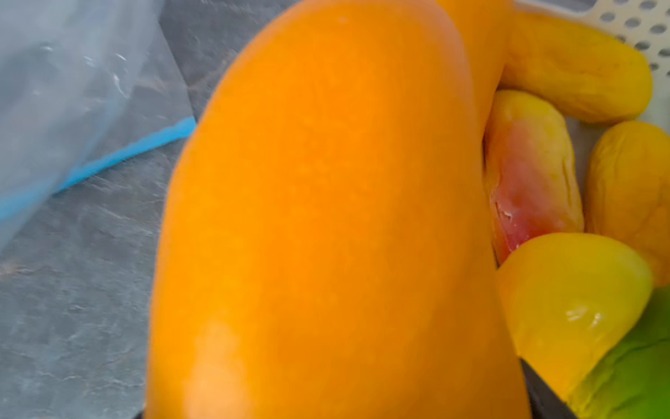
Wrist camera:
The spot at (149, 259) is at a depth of 29.2 centimetres.
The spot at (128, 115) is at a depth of 31.6 centimetres.
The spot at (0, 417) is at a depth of 28.7 centimetres.
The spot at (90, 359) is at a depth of 28.5 centimetres.
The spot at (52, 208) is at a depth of 31.2 centimetres.
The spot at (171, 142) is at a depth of 30.6 centimetres.
